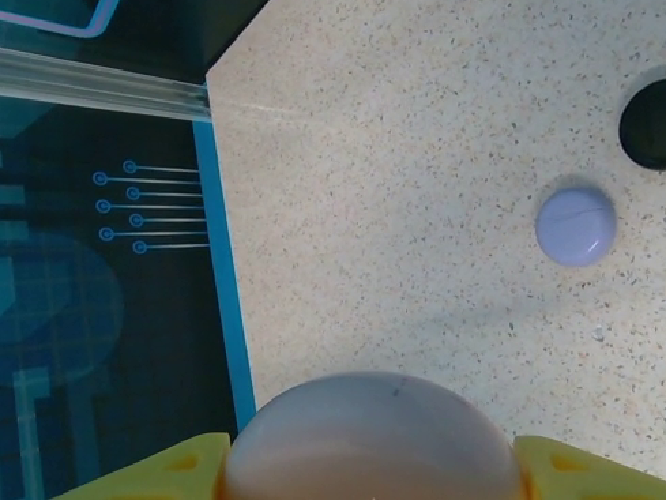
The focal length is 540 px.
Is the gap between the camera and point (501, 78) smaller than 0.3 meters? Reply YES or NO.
NO.
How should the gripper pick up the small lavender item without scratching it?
Gently, by its sides
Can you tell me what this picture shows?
A wrist camera looks down at a pale speckled surface with a round lavender object and a black object on it, beside a dark panel with blue graphics, with a rounded pale shape and yellow-green gripper parts at the bottom.
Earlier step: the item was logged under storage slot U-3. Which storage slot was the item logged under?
The item was logged under storage slot U-3.
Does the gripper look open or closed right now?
Open, with its fingers apart
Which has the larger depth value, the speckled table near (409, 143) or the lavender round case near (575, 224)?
The speckled table.
